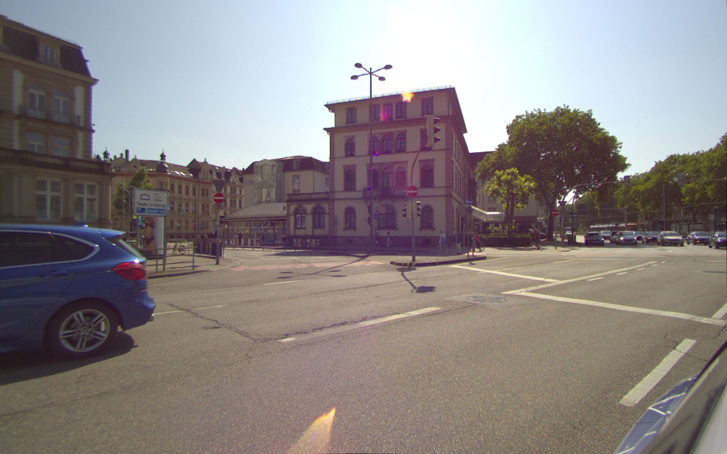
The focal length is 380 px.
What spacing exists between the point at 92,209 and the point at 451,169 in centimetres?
3321

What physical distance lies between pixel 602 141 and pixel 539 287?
51114 mm

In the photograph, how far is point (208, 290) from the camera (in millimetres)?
10480

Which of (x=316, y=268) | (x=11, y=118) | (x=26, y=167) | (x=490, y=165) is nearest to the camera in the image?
(x=316, y=268)

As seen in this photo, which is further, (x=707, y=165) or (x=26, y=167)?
(x=707, y=165)

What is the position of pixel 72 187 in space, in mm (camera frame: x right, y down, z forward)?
(-22020, -2574, 28909)

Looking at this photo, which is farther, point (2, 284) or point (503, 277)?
point (503, 277)

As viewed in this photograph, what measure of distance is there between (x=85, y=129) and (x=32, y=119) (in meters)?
3.72

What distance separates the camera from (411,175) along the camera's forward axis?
1567 inches

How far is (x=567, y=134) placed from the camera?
5050 cm

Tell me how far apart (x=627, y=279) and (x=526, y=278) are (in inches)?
106

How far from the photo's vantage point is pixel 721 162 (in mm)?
69186

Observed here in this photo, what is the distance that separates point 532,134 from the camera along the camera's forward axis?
176ft

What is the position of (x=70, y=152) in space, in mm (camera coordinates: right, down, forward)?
(-25751, -6058, 33566)

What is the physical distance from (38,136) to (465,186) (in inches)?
1988

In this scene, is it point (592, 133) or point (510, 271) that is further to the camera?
point (592, 133)

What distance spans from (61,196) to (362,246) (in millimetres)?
26649

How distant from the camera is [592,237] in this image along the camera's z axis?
41.8 m

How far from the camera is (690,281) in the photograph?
34.3 feet

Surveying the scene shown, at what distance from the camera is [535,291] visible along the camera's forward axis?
28.7ft

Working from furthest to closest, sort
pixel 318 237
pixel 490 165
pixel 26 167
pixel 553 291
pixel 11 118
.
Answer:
pixel 490 165
pixel 318 237
pixel 11 118
pixel 26 167
pixel 553 291

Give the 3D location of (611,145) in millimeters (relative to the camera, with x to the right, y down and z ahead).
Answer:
(33874, -9896, 50337)

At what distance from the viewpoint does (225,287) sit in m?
11.2
